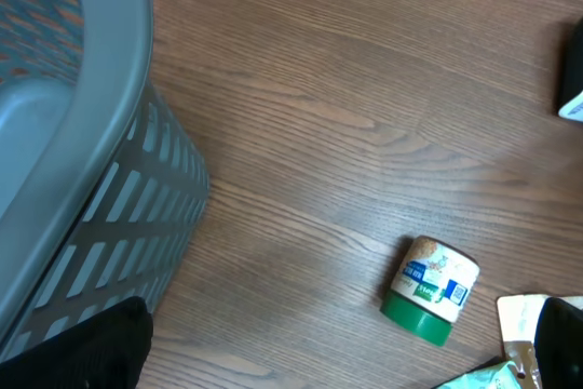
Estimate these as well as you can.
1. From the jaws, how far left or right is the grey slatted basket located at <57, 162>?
From here, 7.7 centimetres to the left.
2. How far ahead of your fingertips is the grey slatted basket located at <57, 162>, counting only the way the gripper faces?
Something like 2.3 centimetres.
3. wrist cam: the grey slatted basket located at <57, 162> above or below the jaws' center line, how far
A correction of 3.7 centimetres up.
